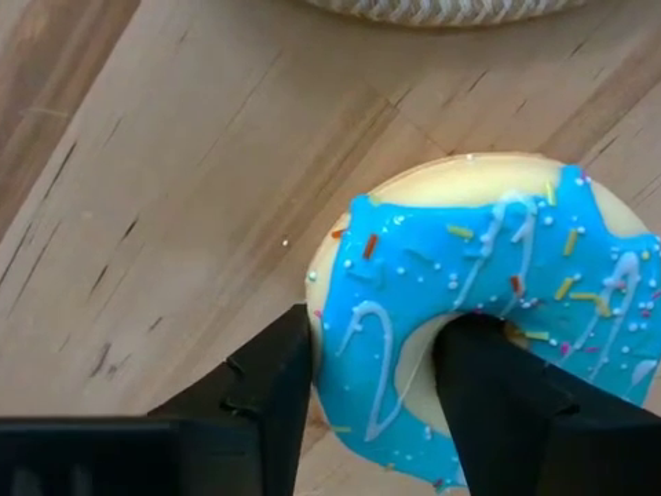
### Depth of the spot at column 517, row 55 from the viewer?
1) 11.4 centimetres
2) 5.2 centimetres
1) 11.4 centimetres

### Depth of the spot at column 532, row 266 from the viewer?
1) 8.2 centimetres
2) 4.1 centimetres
1) 8.2 centimetres

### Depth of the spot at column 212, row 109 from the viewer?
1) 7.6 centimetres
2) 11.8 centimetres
2) 11.8 centimetres

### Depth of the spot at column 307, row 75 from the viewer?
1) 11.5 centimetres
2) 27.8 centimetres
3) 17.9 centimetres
1) 11.5 centimetres

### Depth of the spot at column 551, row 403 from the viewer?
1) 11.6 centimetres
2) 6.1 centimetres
2) 6.1 centimetres

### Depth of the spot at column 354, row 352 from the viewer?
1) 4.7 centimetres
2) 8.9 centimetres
2) 8.9 centimetres

